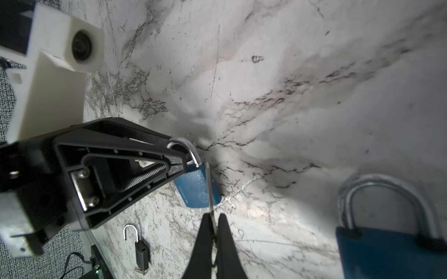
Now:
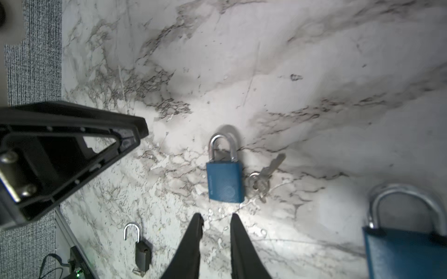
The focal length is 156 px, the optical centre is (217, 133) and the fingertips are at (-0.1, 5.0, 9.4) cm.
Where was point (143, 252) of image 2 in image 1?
[141, 252]
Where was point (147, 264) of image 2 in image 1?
[146, 263]
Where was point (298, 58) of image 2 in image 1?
[258, 36]
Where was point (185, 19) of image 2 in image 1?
[153, 14]
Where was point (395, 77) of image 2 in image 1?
[364, 40]
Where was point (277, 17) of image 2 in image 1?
out of view
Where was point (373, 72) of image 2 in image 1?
[338, 39]
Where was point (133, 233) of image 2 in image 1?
[134, 233]
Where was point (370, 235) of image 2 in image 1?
[344, 237]
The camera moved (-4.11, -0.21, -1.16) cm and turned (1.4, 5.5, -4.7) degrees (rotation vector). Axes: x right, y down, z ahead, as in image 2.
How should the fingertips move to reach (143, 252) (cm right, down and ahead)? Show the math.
In image 1: (141, 252)
Lens distortion: small
Corrected for the turn = (141, 252) rotated by (-1.4, -5.5, 4.7) degrees = (109, 257)
Shift in x = 109 - 143 = -34 px
Pixels from centre = 109 - 217 = -108 px
Depth = (focal length * move right - pixels from centre * move ahead) / shift = (156 * (-4.11) - (-108) * (-1.16)) / (-34) = (-641.16 - 125.28) / (-34) = -766.44 / (-34) = 22.5 cm
Right of the camera: about -10.6 cm
Down from the camera: about 16.1 cm
From the fingertips = (right, down, depth) - fingertips = (-10.6, 16.1, 22.5) - (-0.1, 5.0, 9.4) = (-10.5, 11.1, 13.1) cm
Is that point where the fingertips would close? no
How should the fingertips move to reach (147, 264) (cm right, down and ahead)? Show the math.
In image 1: (146, 263)
Lens distortion: small
Corrected for the turn = (146, 263) rotated by (-1.4, -5.5, 4.7) degrees = (114, 270)
Shift in x = 114 - 147 = -33 px
Pixels from centre = 114 - 217 = -103 px
Depth = (focal length * move right - pixels from centre * move ahead) / shift = (156 * (-4.11) - (-103) * (-1.16)) / (-33) = (-641.16 - 119.48) / (-33) = -760.64 / (-33) = 23.0 cm
Right of the camera: about -10.2 cm
Down from the camera: about 18.1 cm
From the fingertips = (right, down, depth) - fingertips = (-10.2, 18.1, 23.0) - (-0.1, 5.0, 9.4) = (-10.1, 13.1, 13.6) cm
Is that point where the fingertips would close? no
